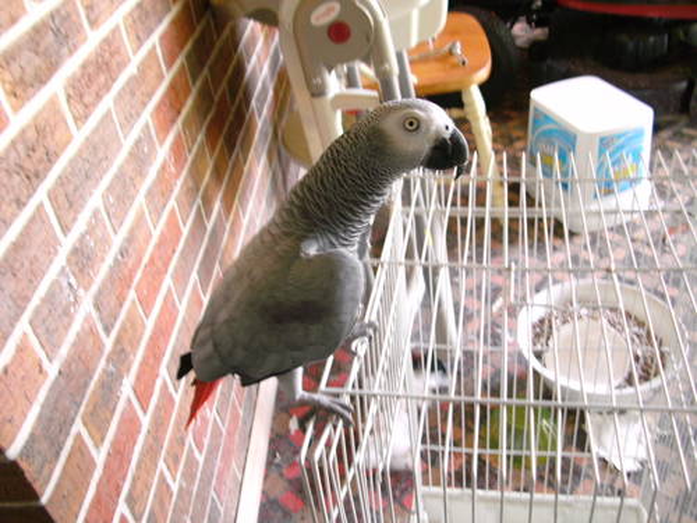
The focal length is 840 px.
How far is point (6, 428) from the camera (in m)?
0.59
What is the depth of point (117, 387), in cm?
70.9
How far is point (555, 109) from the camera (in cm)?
130.5
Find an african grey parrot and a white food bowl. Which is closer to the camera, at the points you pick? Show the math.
African grey parrot: at (314, 258), depth ≈ 73.3 cm
White food bowl: at (590, 350), depth ≈ 106.7 cm
Depths: 73.3 < 106.7
Closer to the camera: african grey parrot
